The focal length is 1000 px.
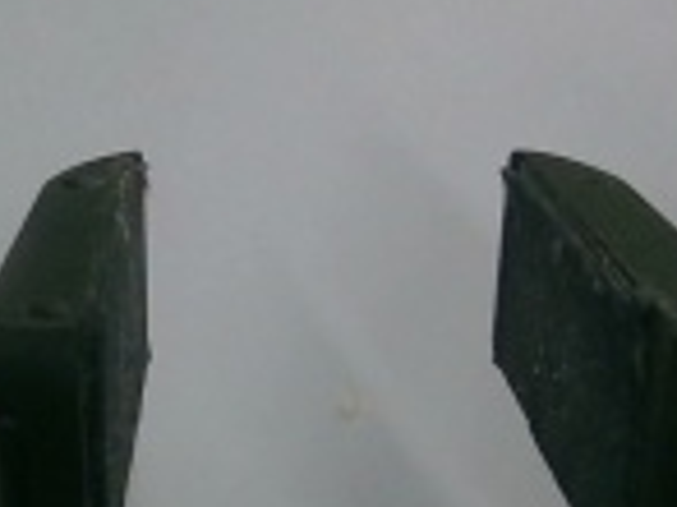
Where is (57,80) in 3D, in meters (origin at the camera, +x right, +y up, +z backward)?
(-0.062, 0.038, -0.212)

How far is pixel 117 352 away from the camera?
82 millimetres

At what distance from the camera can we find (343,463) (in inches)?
6.47

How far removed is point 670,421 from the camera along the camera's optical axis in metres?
0.076

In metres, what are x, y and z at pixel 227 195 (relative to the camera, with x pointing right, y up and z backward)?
(-0.022, 0.011, -0.192)

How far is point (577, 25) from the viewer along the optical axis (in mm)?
199

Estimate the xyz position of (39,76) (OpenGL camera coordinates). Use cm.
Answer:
(-6.6, 3.9, -21.4)

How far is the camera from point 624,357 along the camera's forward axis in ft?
0.256

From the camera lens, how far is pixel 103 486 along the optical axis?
0.076 m

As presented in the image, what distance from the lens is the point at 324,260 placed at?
0.597ft

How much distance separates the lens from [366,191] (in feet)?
0.616

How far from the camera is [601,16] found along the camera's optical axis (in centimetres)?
19.9

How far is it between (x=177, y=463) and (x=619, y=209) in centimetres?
10.1

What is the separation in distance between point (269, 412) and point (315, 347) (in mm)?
14
